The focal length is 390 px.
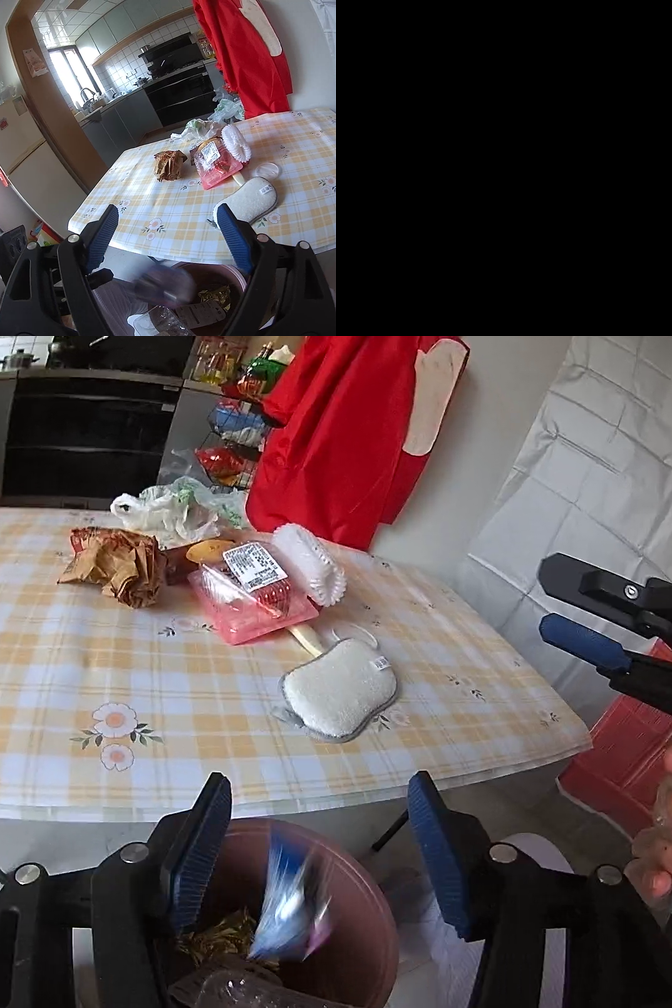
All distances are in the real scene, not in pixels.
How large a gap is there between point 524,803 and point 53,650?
1336 mm

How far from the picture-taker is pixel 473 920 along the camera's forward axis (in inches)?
2.40

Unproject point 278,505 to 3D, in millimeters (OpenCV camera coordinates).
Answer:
(-122, -367, 784)

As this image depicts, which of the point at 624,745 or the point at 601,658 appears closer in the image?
the point at 601,658

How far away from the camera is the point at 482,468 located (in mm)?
826

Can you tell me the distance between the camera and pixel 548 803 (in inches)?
42.79

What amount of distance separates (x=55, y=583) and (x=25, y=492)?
1.839m

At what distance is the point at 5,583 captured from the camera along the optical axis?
1.105ft

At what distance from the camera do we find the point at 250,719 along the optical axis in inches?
13.68

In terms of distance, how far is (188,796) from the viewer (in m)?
0.261

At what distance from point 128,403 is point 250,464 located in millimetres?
839

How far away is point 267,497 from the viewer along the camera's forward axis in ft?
3.015

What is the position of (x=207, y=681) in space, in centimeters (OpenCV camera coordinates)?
(-12.5, 1.0, 36.2)

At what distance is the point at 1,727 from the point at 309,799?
26.7 cm

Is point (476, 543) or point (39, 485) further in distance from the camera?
point (39, 485)

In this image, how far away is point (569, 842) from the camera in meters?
1.082

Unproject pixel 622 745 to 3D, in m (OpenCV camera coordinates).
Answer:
(0.829, 0.204, 0.870)

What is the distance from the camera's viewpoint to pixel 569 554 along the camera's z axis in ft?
2.733

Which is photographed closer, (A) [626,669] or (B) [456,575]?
(A) [626,669]

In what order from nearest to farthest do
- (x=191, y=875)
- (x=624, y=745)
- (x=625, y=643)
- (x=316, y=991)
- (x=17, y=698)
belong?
(x=191, y=875), (x=17, y=698), (x=316, y=991), (x=625, y=643), (x=624, y=745)

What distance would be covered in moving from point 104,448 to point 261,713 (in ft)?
6.431

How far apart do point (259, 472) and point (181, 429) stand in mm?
1078

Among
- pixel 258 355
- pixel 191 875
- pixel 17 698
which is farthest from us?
pixel 258 355
